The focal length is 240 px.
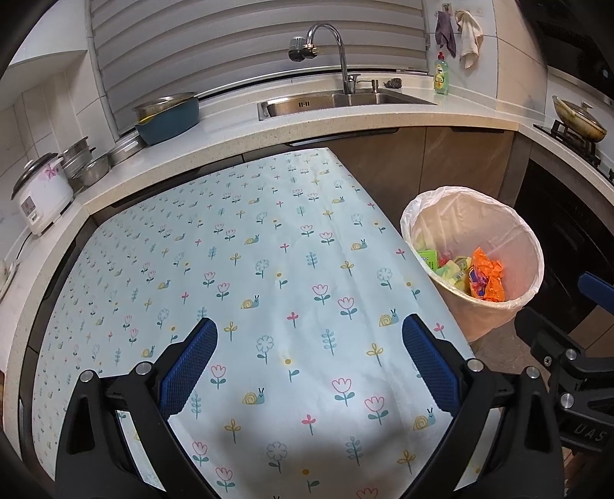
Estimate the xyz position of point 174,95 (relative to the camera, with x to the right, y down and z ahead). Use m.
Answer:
(-0.545, -0.630, 0.703)

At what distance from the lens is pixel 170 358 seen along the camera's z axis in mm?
74

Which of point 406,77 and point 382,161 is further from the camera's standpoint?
point 406,77

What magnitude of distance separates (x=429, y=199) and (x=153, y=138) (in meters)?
0.894

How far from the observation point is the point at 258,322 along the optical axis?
21.7 centimetres

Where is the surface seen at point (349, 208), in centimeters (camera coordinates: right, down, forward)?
(5.8, -5.7, 32.3)

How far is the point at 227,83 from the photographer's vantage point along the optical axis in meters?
0.826

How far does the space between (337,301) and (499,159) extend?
3.114 ft

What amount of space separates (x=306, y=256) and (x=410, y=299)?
0.124 meters

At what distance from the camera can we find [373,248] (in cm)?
26.2

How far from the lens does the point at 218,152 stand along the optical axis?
48.0cm

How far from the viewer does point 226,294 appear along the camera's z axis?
0.245 m

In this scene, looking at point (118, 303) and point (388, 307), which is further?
point (118, 303)

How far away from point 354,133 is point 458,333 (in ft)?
1.640

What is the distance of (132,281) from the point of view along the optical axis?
0.285 metres

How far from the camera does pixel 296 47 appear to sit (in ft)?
1.901

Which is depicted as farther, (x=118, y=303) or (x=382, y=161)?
(x=382, y=161)

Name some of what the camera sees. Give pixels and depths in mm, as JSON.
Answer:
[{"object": "flowered counter", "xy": [269, 269], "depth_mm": 263}, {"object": "bench", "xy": [269, 246], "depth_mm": 291}]
